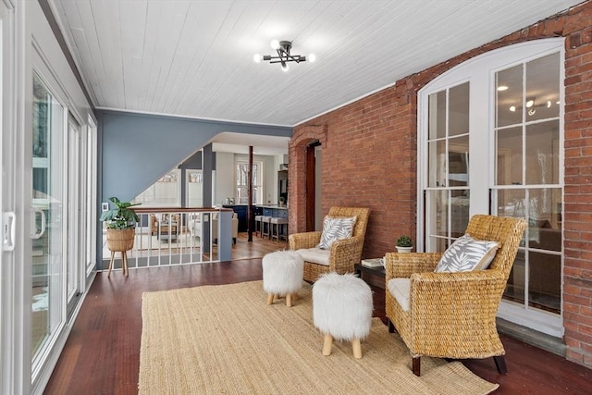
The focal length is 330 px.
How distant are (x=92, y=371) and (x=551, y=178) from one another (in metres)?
3.56

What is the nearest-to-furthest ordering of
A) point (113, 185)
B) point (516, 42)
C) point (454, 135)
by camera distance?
point (516, 42) < point (454, 135) < point (113, 185)

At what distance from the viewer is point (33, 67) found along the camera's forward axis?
1926 mm

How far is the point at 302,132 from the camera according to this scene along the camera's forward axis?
5.96m

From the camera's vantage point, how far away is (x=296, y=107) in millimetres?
5082

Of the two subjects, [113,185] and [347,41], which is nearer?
[347,41]

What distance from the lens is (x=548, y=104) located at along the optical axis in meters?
2.62

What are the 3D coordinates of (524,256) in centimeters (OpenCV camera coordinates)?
(192, 50, 281)

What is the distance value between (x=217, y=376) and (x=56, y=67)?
92.7 inches

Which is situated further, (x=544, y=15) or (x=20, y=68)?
(x=544, y=15)

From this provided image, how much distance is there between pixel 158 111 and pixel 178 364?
414 cm

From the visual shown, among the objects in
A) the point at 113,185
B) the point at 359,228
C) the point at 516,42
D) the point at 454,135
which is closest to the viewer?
the point at 516,42

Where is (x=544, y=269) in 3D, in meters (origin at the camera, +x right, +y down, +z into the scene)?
(2.00, 0.58, 2.70)

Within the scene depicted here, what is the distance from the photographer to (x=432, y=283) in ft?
6.65

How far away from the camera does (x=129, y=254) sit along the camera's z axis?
6176 millimetres

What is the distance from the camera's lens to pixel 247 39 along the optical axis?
2.82 metres

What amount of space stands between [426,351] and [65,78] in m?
3.27

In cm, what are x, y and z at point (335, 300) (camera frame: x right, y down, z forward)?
(26, 69, 225)

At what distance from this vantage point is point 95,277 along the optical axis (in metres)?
4.56

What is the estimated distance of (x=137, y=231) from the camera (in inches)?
383

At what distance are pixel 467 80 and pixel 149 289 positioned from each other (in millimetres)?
4152

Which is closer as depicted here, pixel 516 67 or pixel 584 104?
pixel 584 104

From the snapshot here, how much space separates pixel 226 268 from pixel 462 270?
3755mm
